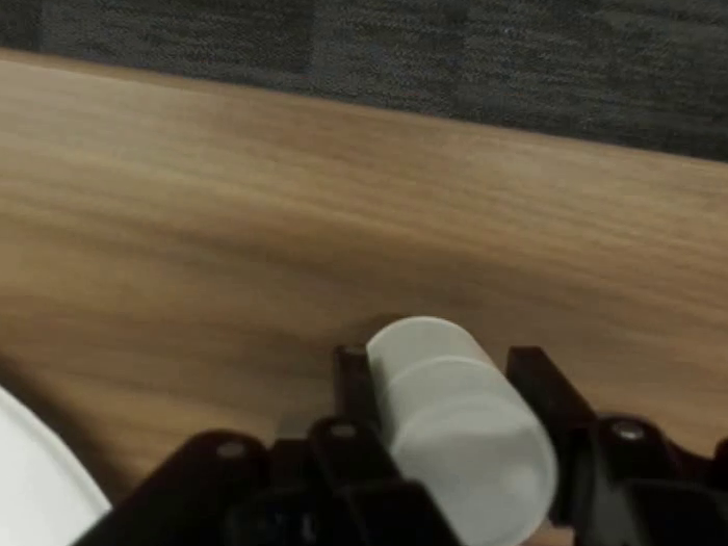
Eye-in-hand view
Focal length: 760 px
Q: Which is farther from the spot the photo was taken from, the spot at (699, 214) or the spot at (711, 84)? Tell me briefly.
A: The spot at (711, 84) lies farther out.
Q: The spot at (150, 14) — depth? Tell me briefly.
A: It's 1.178 m away.
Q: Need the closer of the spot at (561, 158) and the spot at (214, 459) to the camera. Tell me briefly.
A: Looks like the spot at (214, 459).
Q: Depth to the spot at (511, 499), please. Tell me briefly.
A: Around 0.131 m.
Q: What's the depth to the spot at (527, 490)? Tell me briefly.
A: Somewhere near 0.132 m.
